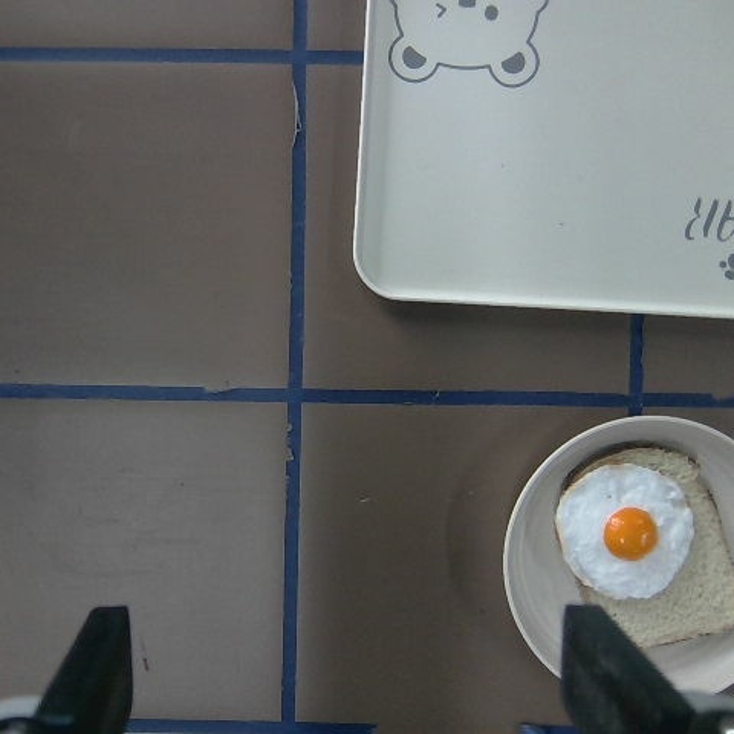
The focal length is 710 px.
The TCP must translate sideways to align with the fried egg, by 210 mm to the right.
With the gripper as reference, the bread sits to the right.
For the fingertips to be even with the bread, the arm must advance 310 mm.
